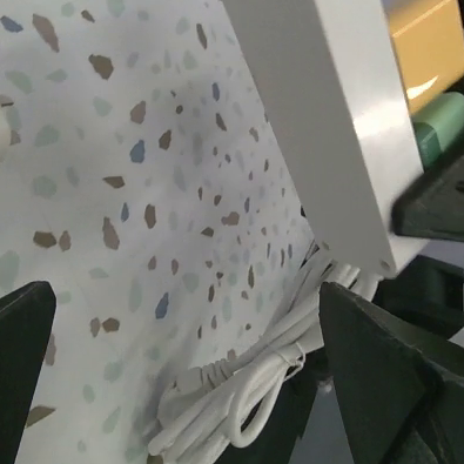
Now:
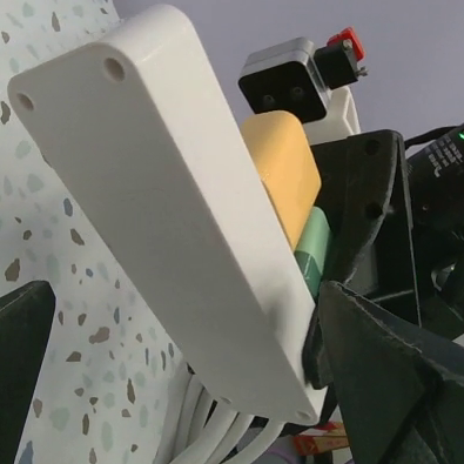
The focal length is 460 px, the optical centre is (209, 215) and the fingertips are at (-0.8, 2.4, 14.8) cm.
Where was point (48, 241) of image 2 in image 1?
[196, 120]
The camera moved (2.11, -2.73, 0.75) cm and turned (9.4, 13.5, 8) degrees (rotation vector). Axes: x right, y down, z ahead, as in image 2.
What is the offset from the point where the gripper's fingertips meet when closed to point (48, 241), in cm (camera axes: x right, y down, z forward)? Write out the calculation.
In image 1: (196, 120)
Lens distortion: small
With the camera's turn undone = (196, 120) rotated by (-9.4, -13.5, -8) degrees = (78, 205)
Parallax in y = 205 - 241 = -36 px
Pixels from centre = 205 - 215 = -10 px
Depth = (focal length * move down - pixels from centre * move ahead) / parallax = (460 * (-2.73) - (-10) * 0.75) / (-36) = (-1255.8 - (-7.5)) / (-36) = -1248.3 / (-36) = 34.7 cm
Right of the camera = (x - centre x) * depth / focal length = (48 - 209) * 34.7 / 460 = -12.1 cm
Down from the camera = (y - centre y) * depth / focal length = (241 - 215) * 34.7 / 460 = 2.0 cm
Offset = (right, down, depth) - fingertips = (-12.1, 2.0, 34.7) - (-0.8, 2.4, 14.8) = (-11.3, -0.4, 19.9) cm
Would the fingertips close on that exact spot? no
